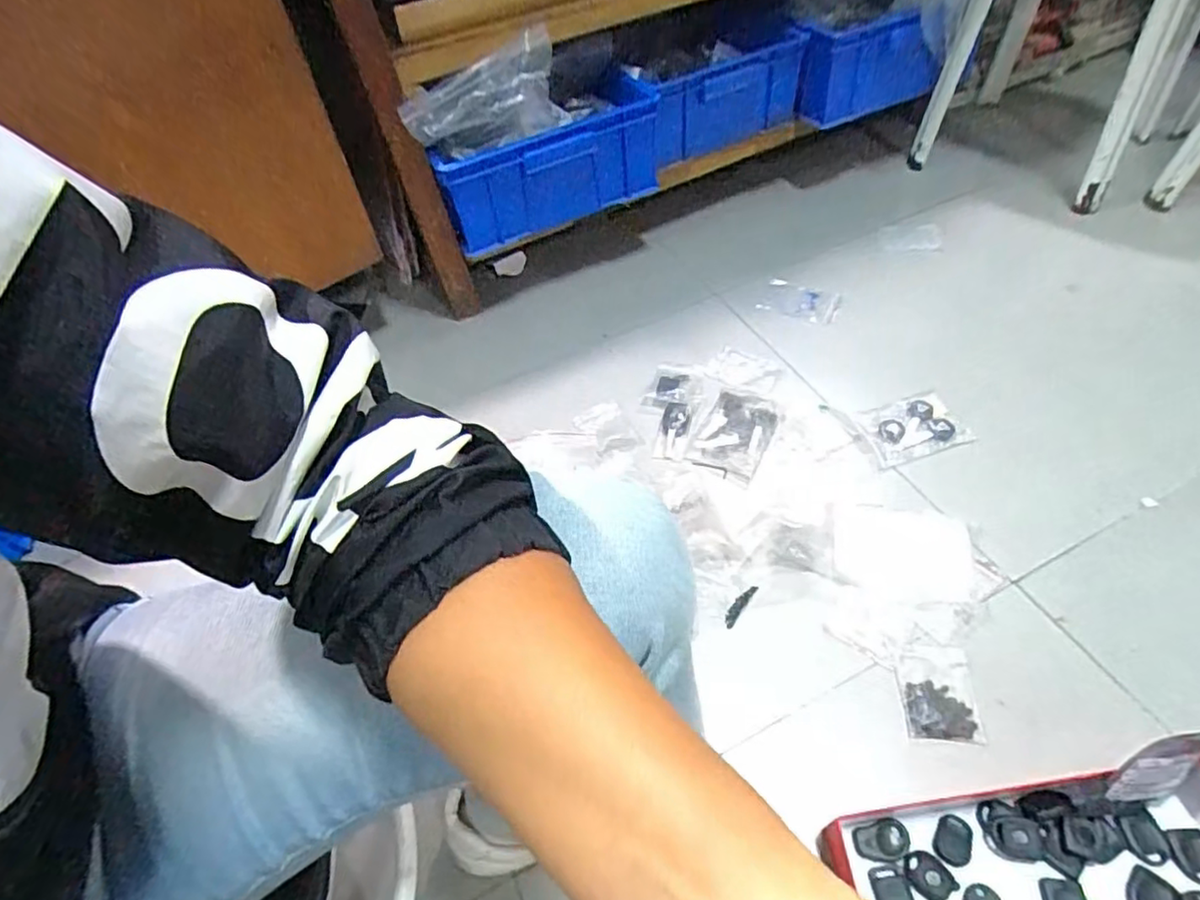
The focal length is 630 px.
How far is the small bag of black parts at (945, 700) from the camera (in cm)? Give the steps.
Edges: (940, 646), (940, 741)
Actual size ≈ 9.6 cm
Apparent size = 741 − 646 = 95 px
Distance from the camera = focal length × actual size / apparent size = 630 × 9.6 / 95 = 63.7 cm
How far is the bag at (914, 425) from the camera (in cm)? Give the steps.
Edges: (854, 416), (974, 438)
Actual size ≈ 16.2 cm
Apparent size = √((974 − 854)² + (438 − 416)²) = 122 px
Distance from the camera = focal length × actual size / apparent size = 630 × 16.2 / 122 = 83.7 cm
